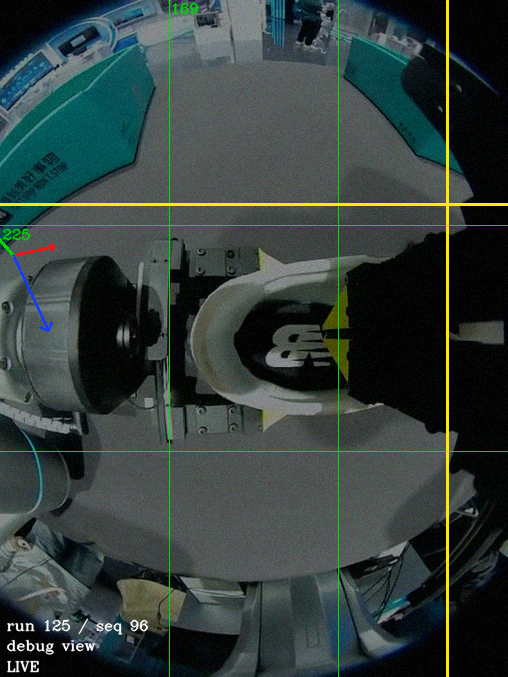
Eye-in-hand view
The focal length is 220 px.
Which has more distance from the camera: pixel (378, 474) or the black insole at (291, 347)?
pixel (378, 474)
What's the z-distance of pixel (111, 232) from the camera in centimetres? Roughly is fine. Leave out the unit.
20
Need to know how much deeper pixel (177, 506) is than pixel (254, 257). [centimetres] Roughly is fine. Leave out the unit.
4
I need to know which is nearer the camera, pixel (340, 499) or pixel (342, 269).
pixel (342, 269)
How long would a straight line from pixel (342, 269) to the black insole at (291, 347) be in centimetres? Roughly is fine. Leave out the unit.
6
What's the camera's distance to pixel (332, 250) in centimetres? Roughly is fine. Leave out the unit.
19
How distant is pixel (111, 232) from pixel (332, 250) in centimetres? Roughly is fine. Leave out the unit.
23
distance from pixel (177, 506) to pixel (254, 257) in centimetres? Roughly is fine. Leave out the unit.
26
